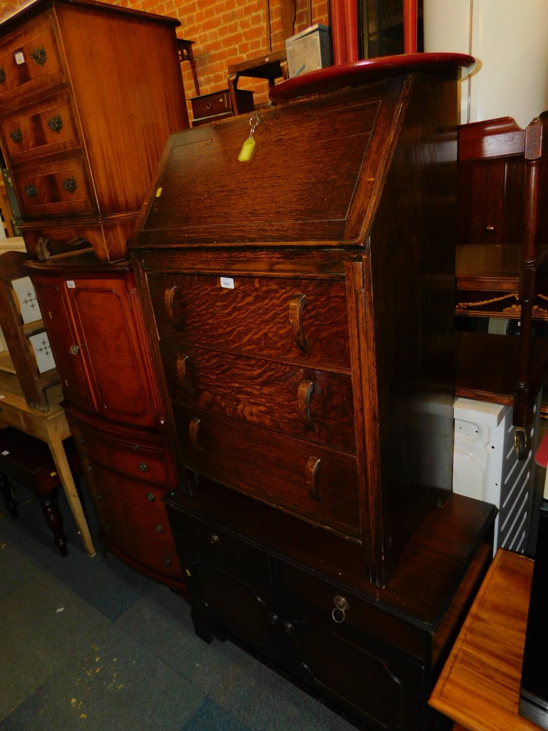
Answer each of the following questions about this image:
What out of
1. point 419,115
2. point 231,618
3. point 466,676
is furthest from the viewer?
point 231,618

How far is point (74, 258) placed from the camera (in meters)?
1.96

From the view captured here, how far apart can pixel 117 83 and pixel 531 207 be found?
52.4 inches

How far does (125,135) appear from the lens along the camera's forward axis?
1.64 metres

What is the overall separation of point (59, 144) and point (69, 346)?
738 mm

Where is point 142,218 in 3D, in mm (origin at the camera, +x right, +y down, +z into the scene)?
(-364, -407, 1352)

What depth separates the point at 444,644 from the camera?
118cm

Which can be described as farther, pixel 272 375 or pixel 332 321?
pixel 272 375

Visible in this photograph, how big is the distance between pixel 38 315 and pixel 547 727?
2.58 metres

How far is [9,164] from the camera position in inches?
72.7

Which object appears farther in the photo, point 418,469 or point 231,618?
point 231,618

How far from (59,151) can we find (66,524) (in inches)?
80.1

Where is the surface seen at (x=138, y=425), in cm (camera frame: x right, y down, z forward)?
(-52, 23, 186)

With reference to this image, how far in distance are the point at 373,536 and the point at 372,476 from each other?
165 mm

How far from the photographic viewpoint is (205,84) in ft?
10.9

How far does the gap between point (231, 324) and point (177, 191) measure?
1.31ft

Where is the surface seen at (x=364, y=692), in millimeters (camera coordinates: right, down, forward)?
(244, 876, 1311)

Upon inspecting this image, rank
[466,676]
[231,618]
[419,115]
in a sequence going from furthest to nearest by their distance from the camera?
[231,618] > [466,676] > [419,115]

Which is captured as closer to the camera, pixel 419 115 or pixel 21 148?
pixel 419 115

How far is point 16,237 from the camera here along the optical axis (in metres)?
3.02

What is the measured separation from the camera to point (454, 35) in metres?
1.34

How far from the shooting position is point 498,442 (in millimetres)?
1354

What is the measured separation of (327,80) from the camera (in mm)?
942
